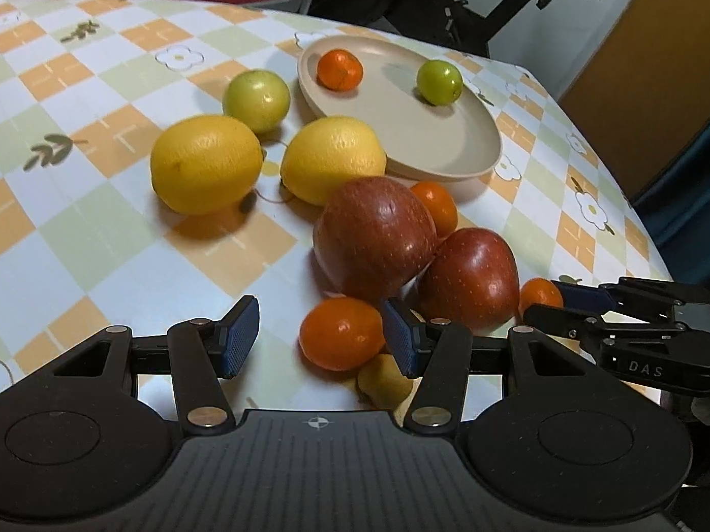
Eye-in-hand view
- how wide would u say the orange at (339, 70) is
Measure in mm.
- ~40 millimetres
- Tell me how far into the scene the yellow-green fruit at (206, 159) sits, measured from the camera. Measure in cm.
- ~18.3 centimetres
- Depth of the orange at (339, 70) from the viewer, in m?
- ~0.306 metres
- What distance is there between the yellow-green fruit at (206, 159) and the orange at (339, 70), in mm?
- ~172 millimetres
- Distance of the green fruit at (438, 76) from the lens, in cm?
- ~33.9 centimetres
